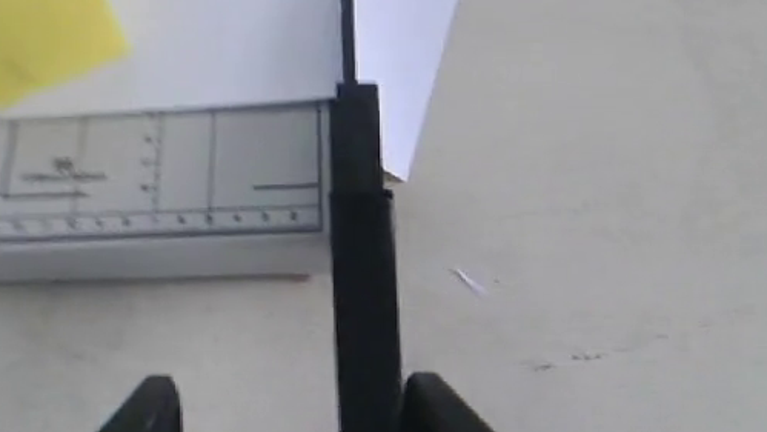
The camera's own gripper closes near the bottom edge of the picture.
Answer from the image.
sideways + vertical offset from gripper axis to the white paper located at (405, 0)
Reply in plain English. The in-plane displacement from the gripper axis to the white paper located at (405, 0) amounts to 2.1 inches right and 1.9 inches up.
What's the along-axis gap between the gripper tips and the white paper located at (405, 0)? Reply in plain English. Projected onto the approach axis, the distance from the fingertips to the white paper located at (405, 0) comes to 9.9 inches.
